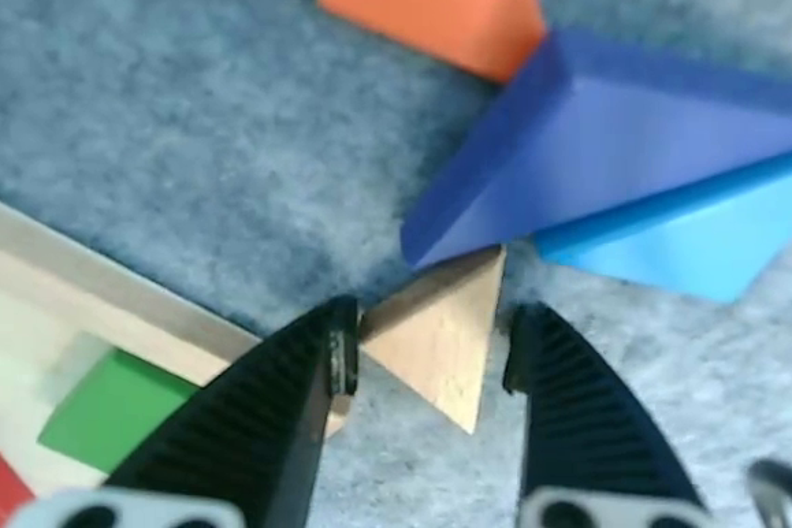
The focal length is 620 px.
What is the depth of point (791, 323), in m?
0.117
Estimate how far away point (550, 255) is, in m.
0.100
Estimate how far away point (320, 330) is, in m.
0.108
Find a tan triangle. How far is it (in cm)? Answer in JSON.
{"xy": [430, 333], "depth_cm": 10.8}
